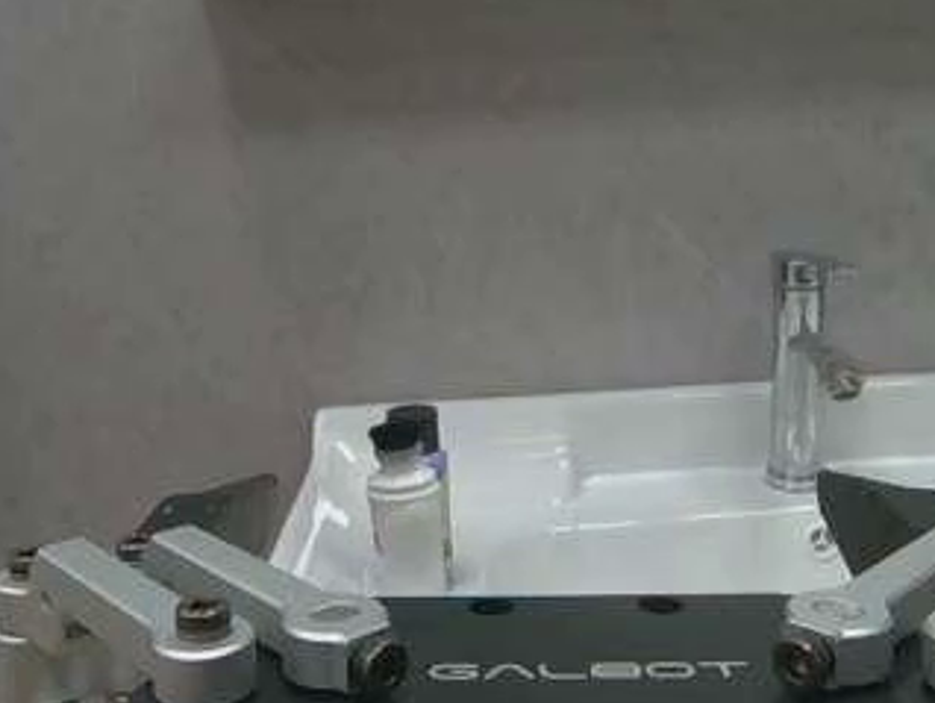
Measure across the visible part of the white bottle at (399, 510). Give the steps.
Real size ~ 4.0 cm
Edge pixels: (370, 515), (443, 505)
Size in pixels = sqrt((443 - 370)**2 + (515 - 505)**2) = 74 px
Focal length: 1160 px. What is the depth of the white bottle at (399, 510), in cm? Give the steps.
Distance from the camera = focal length * real size / size in pixels = 1160 * 4.0 / 74 = 62.7 cm
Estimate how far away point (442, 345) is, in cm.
100.5
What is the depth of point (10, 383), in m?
0.996
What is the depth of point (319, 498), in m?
0.871
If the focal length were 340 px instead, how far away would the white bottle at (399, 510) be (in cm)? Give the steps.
Distance from the camera = focal length * real size / size in pixels = 340 * 4.0 / 74 = 18.4 cm
